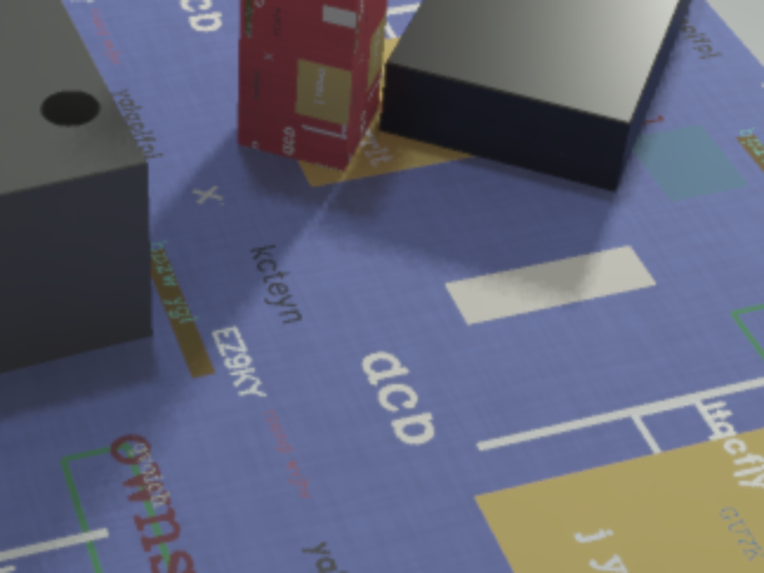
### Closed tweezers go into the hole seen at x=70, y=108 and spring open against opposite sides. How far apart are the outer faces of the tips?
~2.0 cm.

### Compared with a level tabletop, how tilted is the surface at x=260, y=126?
~90°.

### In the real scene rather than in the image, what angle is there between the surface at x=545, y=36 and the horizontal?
~0°.

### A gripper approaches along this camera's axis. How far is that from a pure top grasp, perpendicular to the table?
~47°.

